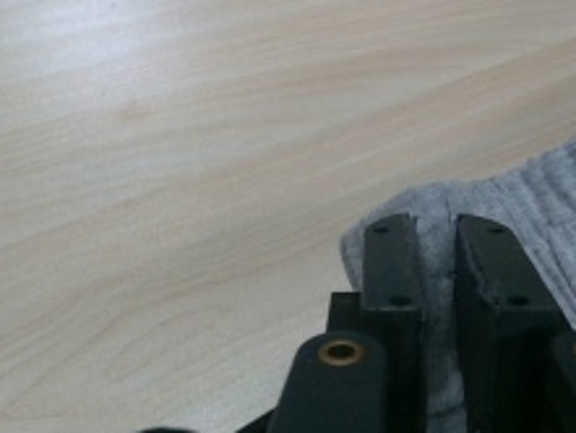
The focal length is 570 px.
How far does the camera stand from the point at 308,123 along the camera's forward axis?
0.681ft

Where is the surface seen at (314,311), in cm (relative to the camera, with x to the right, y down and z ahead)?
(0.8, 2.9, 17.4)

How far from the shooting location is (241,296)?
0.581 feet

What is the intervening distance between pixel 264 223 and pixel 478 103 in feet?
0.312

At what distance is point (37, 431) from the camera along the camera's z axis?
0.162 metres

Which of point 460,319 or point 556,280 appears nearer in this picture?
point 460,319

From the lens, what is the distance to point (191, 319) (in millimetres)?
174

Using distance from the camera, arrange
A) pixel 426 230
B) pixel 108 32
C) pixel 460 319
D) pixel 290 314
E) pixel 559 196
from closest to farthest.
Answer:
1. pixel 460 319
2. pixel 426 230
3. pixel 559 196
4. pixel 290 314
5. pixel 108 32

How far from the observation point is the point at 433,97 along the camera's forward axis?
8.34 inches

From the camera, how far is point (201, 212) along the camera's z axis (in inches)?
7.54

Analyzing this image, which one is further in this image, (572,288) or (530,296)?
(572,288)

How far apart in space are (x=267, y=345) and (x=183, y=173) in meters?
0.066

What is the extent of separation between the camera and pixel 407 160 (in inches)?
7.83

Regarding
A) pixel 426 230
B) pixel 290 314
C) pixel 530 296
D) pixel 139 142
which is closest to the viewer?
pixel 530 296

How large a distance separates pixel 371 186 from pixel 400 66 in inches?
2.25

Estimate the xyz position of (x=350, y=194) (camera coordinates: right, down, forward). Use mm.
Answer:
(22, -8, 193)

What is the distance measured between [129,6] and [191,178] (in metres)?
0.086

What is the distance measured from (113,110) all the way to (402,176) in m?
0.104

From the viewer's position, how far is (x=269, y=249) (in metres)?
0.184

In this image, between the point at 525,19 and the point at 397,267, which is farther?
the point at 525,19

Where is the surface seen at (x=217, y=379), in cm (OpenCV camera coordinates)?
(-1.9, 4.6, 16.6)

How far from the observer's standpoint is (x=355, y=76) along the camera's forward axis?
21.8 centimetres

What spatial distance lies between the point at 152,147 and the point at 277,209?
49 mm
